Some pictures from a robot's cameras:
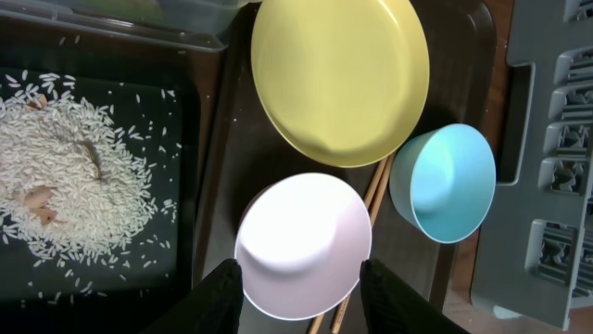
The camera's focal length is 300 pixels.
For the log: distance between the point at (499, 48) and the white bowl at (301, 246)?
About 347 millimeters
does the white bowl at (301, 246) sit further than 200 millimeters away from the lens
Yes
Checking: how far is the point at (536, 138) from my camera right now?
About 347 millimeters
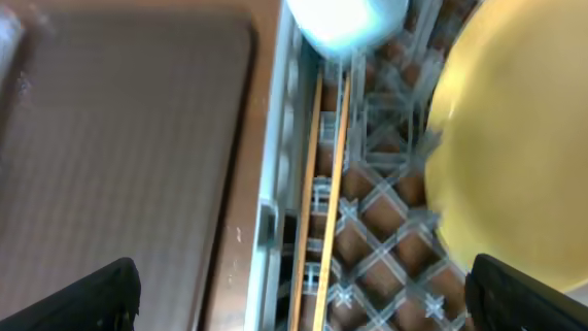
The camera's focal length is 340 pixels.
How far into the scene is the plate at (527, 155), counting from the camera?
About 200 millimeters
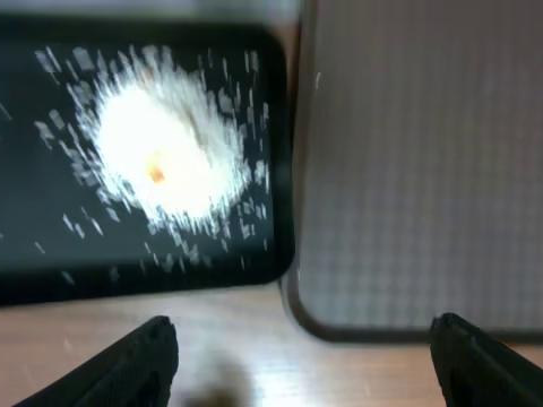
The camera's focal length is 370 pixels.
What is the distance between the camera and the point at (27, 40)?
About 269 millimeters
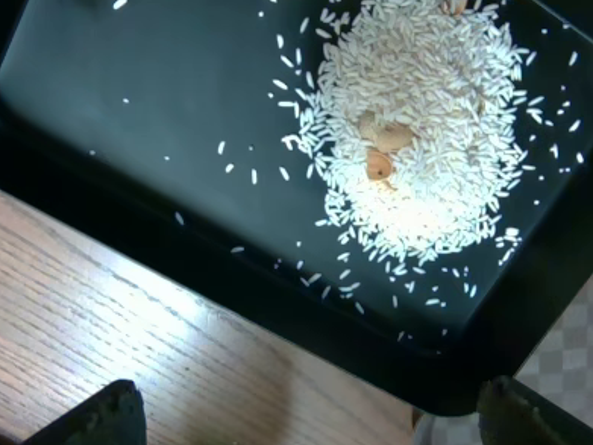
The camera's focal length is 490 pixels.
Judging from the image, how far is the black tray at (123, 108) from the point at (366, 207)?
About 117 millimeters
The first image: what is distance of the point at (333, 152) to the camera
About 289 millimeters
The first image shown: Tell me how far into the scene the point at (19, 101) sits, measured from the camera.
About 196 millimeters
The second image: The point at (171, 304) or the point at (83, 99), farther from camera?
The point at (83, 99)
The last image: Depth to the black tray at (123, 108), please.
About 220 millimeters
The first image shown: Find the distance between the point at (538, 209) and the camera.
About 336 millimeters
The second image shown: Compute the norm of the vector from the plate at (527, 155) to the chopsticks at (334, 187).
About 145 millimeters
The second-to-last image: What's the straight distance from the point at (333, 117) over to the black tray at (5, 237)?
About 254 millimeters
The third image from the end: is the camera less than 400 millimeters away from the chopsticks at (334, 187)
Yes
